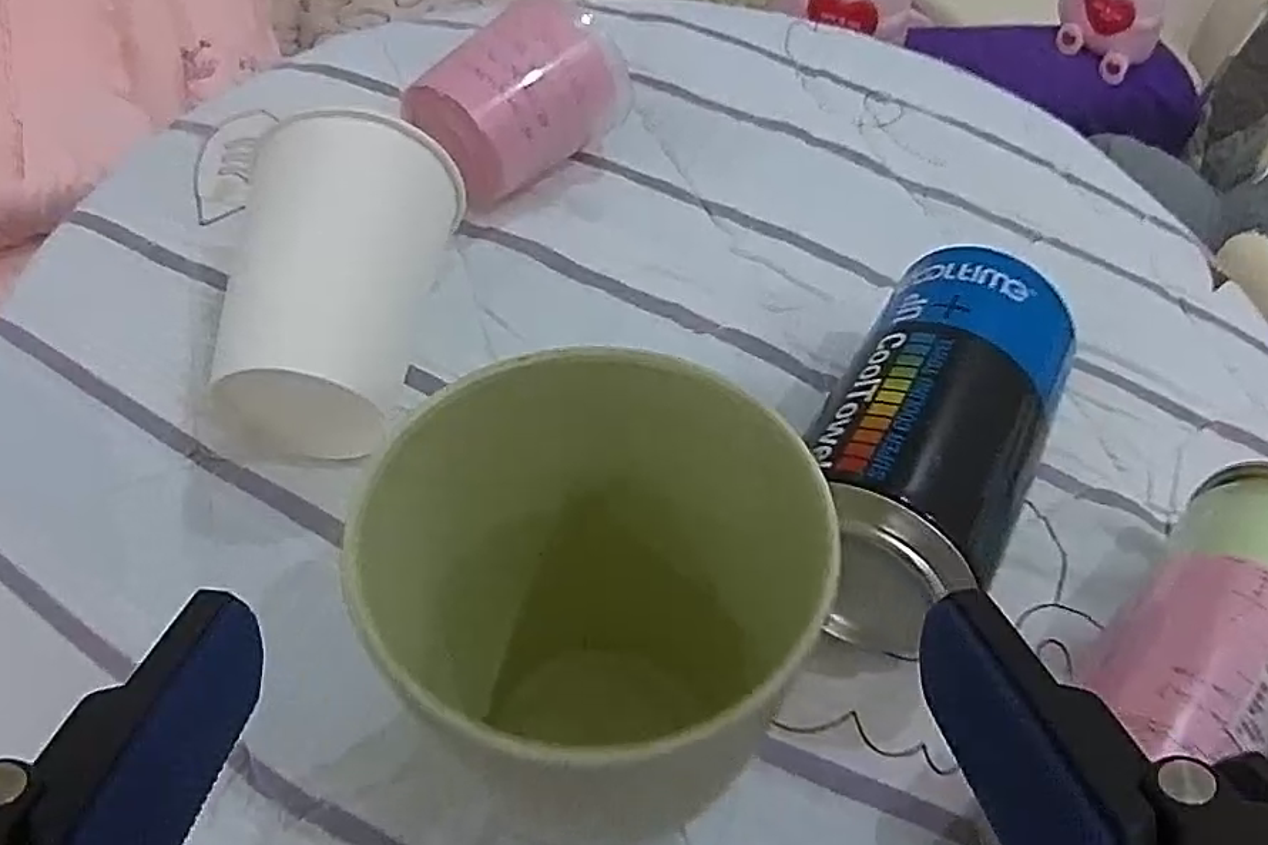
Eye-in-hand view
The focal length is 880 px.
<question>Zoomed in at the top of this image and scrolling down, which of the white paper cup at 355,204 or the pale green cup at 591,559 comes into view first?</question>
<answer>the white paper cup</answer>
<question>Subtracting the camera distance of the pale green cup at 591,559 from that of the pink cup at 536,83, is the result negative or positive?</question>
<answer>positive</answer>
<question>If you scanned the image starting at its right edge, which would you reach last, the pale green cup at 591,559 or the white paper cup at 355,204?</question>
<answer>the white paper cup</answer>
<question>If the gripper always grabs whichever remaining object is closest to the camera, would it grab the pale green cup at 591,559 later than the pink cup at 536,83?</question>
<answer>no</answer>
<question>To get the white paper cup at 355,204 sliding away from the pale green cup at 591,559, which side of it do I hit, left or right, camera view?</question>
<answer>right</answer>
